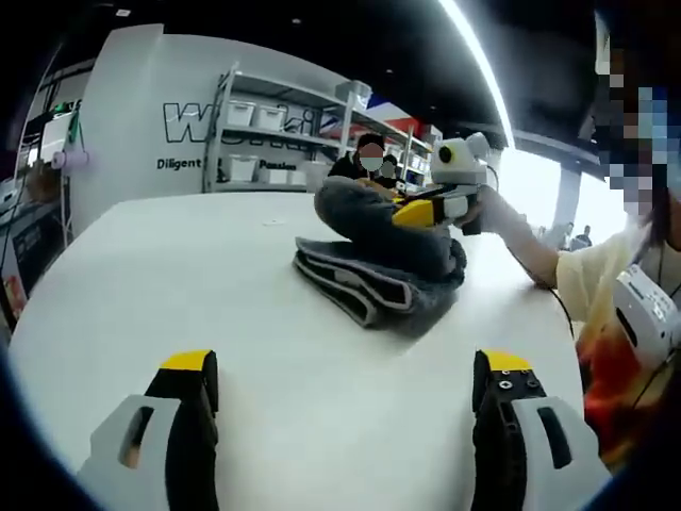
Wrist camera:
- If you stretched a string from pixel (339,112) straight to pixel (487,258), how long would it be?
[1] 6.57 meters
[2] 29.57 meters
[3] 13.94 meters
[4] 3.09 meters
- [4] 3.09 meters
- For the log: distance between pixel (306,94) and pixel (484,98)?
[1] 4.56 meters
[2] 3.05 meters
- [2] 3.05 meters
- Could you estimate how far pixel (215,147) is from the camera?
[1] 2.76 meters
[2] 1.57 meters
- [2] 1.57 meters
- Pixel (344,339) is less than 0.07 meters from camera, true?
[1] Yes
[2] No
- [2] No
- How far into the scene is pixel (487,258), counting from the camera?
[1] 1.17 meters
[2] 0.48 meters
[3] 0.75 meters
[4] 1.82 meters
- [2] 0.48 meters
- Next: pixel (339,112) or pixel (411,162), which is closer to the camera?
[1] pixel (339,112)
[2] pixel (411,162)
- [1] pixel (339,112)
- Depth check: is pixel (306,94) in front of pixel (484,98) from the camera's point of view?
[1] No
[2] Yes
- [2] Yes
